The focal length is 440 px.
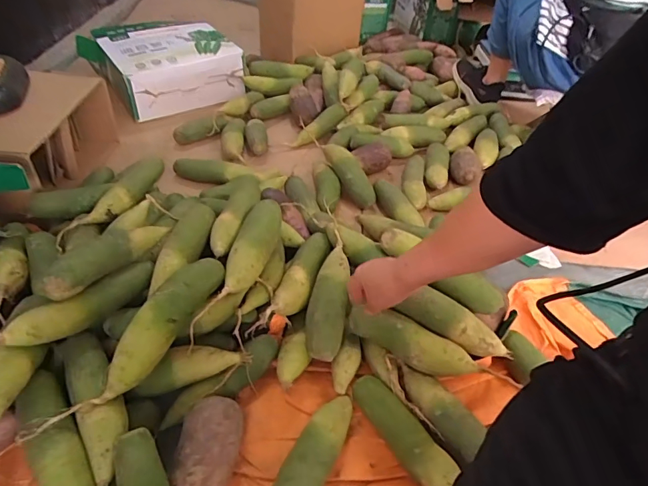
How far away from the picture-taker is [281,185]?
3.344 ft

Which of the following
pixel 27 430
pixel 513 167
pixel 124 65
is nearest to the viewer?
pixel 513 167

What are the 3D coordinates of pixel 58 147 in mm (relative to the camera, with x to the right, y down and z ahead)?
(-577, -208, 950)

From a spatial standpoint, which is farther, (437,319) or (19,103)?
(19,103)

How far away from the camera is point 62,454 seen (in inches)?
19.27

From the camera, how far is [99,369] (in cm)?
57.2

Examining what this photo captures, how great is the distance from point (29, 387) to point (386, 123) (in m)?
1.097

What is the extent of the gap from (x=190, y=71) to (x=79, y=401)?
1.021 meters

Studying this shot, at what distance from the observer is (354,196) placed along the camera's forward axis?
104.2 centimetres

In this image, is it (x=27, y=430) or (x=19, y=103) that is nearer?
(x=27, y=430)

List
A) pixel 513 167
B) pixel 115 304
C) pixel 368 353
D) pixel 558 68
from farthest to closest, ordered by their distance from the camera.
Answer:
1. pixel 558 68
2. pixel 368 353
3. pixel 115 304
4. pixel 513 167

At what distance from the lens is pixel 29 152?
2.655 feet

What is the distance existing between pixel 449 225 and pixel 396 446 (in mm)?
311

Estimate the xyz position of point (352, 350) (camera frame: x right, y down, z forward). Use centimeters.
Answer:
(4.3, 16.7, 67.6)

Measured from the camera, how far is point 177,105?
51.13 inches

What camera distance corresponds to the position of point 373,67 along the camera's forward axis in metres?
1.441

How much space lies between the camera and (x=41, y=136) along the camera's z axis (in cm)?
86.8

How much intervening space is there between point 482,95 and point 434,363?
1.143 meters

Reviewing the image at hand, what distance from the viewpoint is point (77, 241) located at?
727 millimetres

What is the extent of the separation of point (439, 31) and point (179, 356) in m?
1.716

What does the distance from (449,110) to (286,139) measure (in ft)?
1.727

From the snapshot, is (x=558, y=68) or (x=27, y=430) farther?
(x=558, y=68)

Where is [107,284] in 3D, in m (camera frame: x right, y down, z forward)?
(-0.306, 0.058, 0.619)
